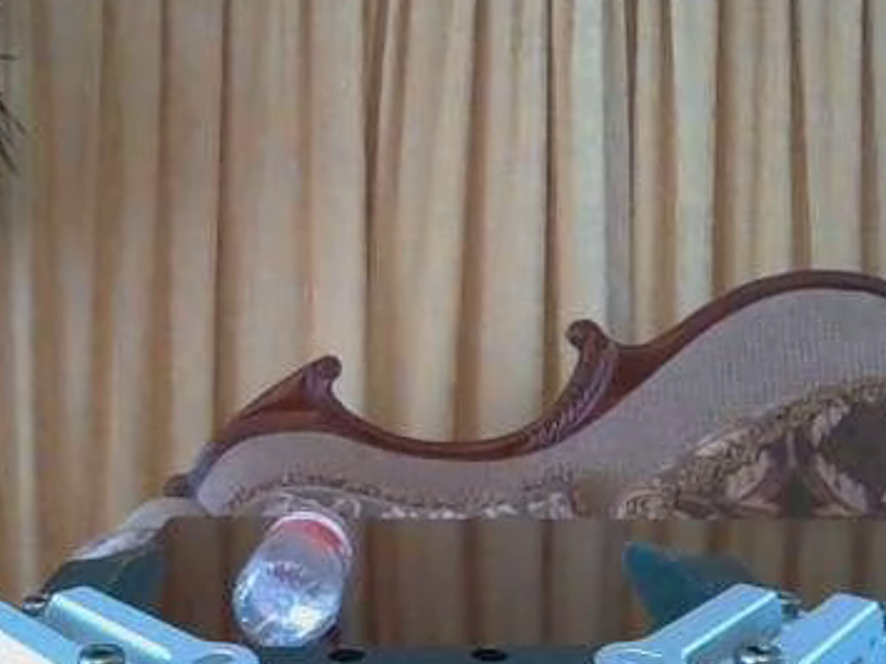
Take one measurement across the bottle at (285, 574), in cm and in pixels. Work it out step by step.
Actual span ≈ 6.1 cm
Opposite edges: (251, 557), (340, 602)
Span in the image = √((340 - 251)² + (602 - 557)²) = 100 px
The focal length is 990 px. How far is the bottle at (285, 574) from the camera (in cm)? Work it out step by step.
Distance = focal length · actual span / span in the image = 990 · 6.1 / 100 = 60.4 cm
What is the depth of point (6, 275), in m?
2.64
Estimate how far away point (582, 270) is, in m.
2.59
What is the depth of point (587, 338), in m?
2.08
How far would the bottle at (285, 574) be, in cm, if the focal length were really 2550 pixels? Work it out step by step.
Distance = focal length · actual span / span in the image = 2550 · 6.1 / 100 = 155.6 cm
